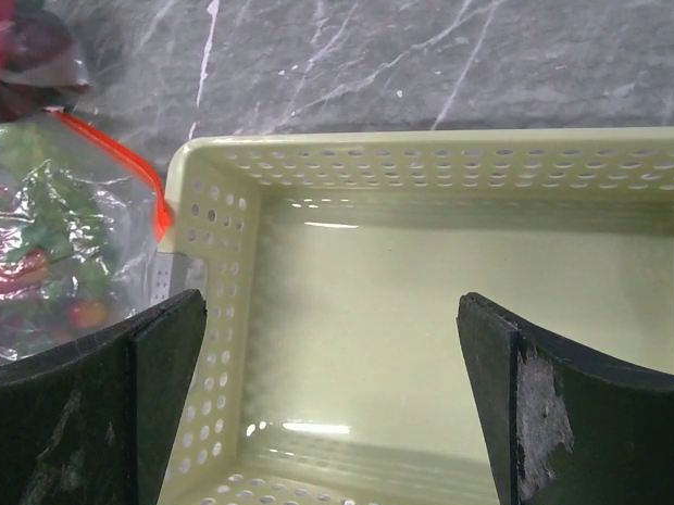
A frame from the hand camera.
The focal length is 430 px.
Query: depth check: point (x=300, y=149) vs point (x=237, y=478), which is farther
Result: Point (x=237, y=478)
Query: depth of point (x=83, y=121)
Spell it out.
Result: Thirty-seven centimetres
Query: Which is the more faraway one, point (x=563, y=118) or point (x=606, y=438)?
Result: Point (x=563, y=118)
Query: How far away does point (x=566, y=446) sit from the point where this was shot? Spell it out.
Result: Eight centimetres
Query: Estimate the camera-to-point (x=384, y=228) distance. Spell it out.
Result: Twenty-eight centimetres
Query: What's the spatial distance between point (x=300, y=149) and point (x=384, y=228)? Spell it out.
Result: Nine centimetres
